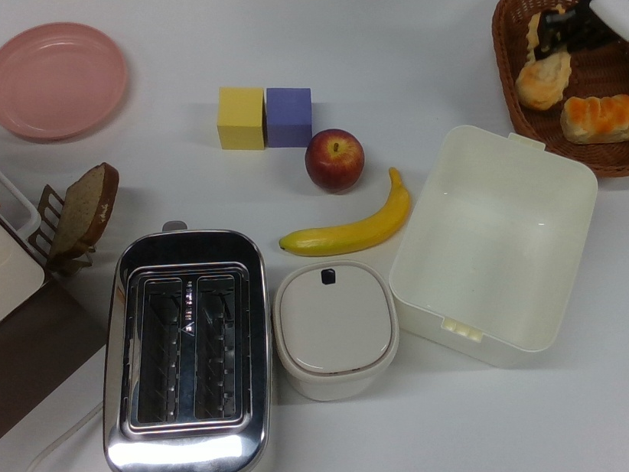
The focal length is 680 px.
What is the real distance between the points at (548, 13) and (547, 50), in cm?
8.1
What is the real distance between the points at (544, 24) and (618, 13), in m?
0.135
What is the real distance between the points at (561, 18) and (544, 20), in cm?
2.1
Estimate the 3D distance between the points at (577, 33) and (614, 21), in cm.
12.4
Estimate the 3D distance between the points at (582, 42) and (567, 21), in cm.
6.4
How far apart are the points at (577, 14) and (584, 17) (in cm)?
1.0
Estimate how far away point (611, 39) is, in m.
0.911
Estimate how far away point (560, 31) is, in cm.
90.3
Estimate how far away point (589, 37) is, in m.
0.896
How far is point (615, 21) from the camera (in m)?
0.753
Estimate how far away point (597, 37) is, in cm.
89.2
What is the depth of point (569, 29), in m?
0.876
